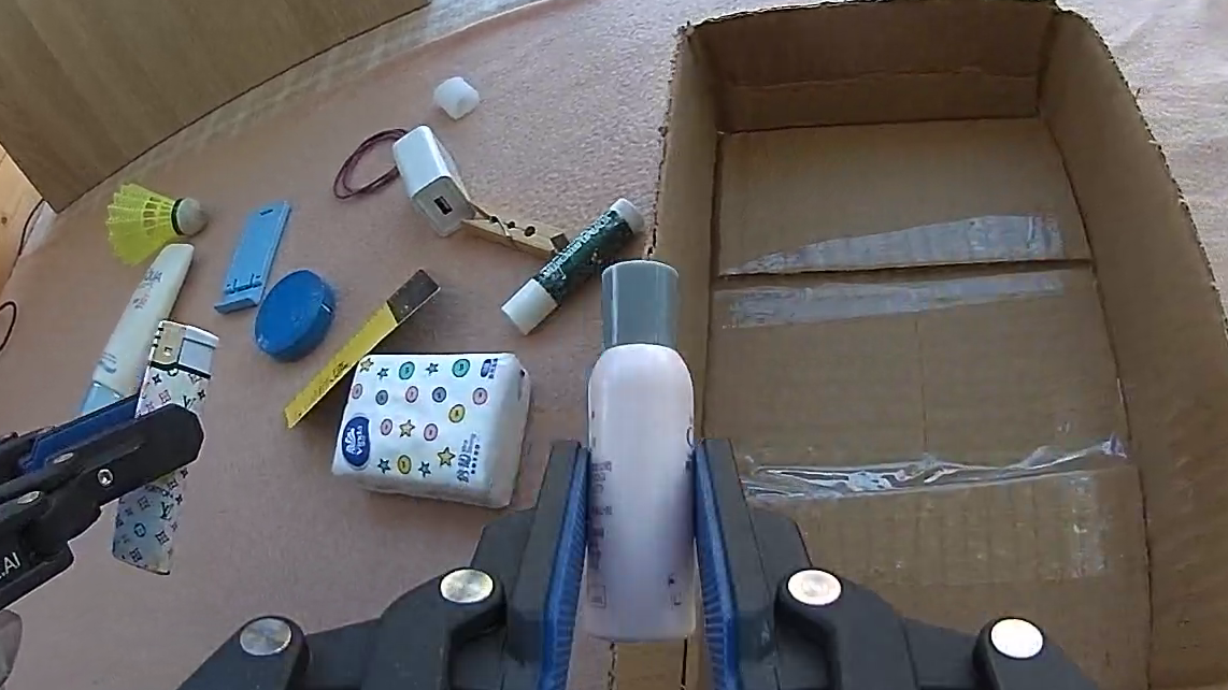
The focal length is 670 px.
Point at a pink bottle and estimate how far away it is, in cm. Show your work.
Position in the image: (638, 458)
Endpoints: (588, 451), (695, 451)
Apparent size = 695 - 588 = 107 px
Physical size ≈ 1.9 cm
Distance from the camera = focal length · physical size / apparent size = 670 · 1.9 / 107 = 11.9 cm
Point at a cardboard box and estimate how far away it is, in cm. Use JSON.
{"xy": [1185, 318], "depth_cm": 15.2}
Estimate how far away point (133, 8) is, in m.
0.419
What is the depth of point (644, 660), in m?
0.154
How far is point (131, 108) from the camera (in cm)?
49.1
